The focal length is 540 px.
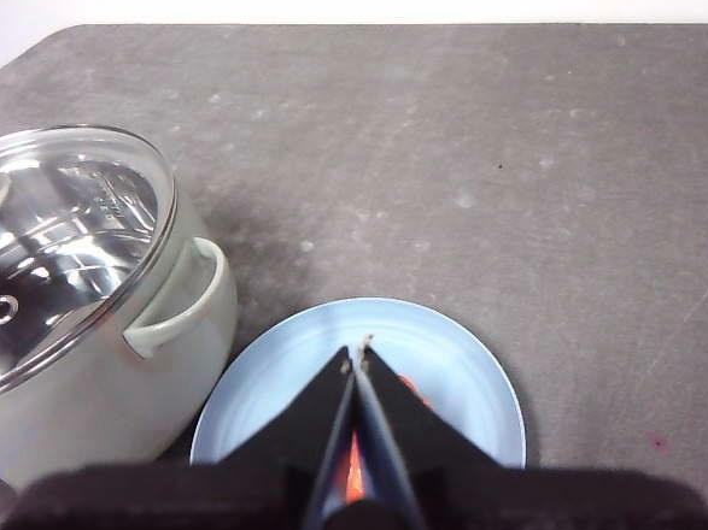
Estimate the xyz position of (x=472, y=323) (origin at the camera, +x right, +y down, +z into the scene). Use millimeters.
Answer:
(86, 43, 398)

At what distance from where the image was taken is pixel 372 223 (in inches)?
19.12

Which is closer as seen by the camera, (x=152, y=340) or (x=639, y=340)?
(x=152, y=340)

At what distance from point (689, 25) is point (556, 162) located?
293mm

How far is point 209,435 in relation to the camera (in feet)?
1.164

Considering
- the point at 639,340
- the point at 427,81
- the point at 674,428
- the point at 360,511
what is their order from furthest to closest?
the point at 427,81 > the point at 639,340 > the point at 674,428 > the point at 360,511

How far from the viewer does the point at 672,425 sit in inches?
12.85

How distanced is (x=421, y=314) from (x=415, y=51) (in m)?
0.430

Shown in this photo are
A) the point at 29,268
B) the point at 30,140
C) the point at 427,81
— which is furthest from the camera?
the point at 427,81

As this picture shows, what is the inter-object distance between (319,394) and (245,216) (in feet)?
1.431

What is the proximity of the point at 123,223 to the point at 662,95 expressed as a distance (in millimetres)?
517

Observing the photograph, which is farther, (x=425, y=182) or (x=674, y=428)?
(x=425, y=182)

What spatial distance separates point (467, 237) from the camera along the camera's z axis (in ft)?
1.492

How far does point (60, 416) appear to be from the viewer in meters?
0.280

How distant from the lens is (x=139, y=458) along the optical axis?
0.332 m

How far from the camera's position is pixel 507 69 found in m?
0.618

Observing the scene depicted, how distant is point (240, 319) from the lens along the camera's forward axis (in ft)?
1.429

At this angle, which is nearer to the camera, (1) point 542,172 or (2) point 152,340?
(2) point 152,340

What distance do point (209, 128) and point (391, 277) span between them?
1.090 feet

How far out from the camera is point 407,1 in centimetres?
72.5

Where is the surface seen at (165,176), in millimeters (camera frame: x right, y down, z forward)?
(-122, -58, 354)

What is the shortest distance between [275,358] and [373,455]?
0.294 meters

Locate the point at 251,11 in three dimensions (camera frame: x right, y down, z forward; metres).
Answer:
(-0.155, -0.384, 0.819)
